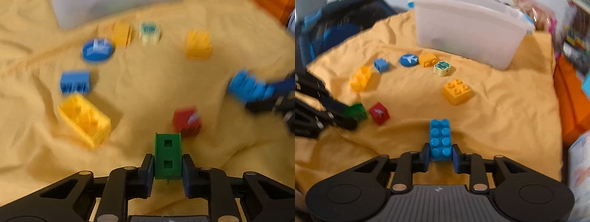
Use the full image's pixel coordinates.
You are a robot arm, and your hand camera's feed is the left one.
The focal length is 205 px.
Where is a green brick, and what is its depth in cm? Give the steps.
Pixel: (167, 153)
Endpoints: (167, 133), (167, 180)
Size in pixels = 180 - 133 = 47 px
Real size: about 3.4 cm
Distance from the camera = focal length * real size / size in pixels = 205 * 3.4 / 47 = 14.8 cm
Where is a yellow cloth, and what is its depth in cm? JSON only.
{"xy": [17, 151], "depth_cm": 15.2}
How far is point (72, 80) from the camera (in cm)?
19.3
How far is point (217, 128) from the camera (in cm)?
19.5
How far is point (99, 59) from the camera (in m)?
0.231
